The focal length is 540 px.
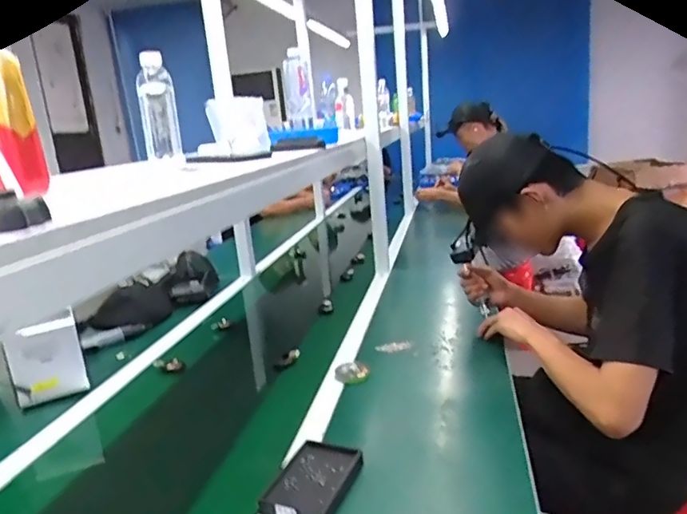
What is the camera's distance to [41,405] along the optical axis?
106.4 cm

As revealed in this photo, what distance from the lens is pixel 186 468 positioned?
1.16m

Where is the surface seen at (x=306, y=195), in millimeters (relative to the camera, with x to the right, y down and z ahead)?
(-192, -320, 2804)

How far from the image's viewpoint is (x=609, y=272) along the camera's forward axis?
3.122 feet

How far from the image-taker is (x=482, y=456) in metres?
0.77

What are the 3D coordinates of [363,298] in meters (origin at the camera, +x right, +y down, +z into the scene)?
(0.059, 0.122, 1.580)

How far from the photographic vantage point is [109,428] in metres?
1.12

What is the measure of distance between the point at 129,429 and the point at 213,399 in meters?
0.18

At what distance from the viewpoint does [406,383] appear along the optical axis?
3.379 feet

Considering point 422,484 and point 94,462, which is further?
point 94,462

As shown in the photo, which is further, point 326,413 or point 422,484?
point 326,413

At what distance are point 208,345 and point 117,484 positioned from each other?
34.8 centimetres

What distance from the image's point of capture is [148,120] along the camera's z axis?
1.10 metres

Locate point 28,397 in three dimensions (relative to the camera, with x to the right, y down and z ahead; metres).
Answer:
(-0.592, 0.263, 1.017)

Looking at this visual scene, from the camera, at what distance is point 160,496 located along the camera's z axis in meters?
1.16

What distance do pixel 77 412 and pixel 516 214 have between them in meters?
0.88

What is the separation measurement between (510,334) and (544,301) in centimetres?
21.0

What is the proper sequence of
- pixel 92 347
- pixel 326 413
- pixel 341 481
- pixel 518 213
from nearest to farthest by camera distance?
1. pixel 341 481
2. pixel 326 413
3. pixel 518 213
4. pixel 92 347

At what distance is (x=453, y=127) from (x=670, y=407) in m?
2.06

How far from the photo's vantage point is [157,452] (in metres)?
1.15

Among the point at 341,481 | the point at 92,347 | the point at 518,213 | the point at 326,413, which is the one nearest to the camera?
the point at 341,481

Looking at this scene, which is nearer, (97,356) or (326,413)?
(326,413)

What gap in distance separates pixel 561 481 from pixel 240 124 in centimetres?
98.9
